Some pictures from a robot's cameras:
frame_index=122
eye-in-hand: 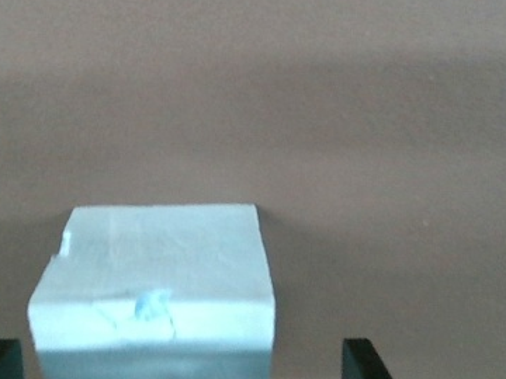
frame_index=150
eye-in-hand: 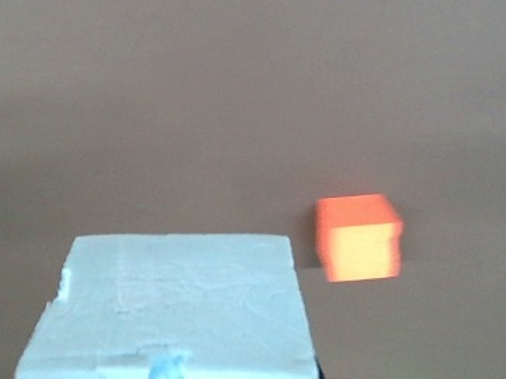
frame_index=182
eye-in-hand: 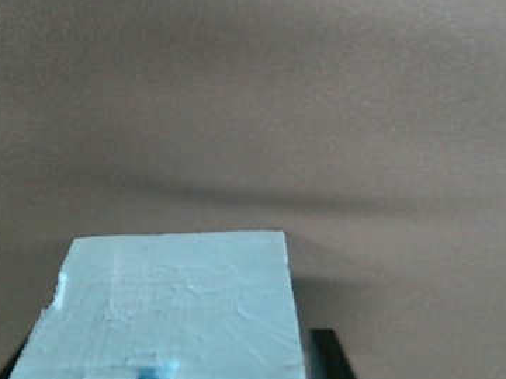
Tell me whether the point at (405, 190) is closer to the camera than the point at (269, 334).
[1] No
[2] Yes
[1] No
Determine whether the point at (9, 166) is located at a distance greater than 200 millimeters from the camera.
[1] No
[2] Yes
[1] No
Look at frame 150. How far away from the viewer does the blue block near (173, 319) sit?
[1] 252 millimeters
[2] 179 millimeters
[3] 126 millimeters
[3] 126 millimeters
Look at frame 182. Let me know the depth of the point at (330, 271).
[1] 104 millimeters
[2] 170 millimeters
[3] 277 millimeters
[2] 170 millimeters
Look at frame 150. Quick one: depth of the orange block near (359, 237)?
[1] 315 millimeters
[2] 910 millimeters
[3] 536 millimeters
[3] 536 millimeters
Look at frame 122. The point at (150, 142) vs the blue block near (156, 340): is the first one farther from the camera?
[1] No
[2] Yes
[2] Yes
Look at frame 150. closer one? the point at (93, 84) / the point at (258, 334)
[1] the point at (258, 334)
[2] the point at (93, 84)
[1] the point at (258, 334)
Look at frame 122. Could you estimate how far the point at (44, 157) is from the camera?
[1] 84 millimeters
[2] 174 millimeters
[2] 174 millimeters
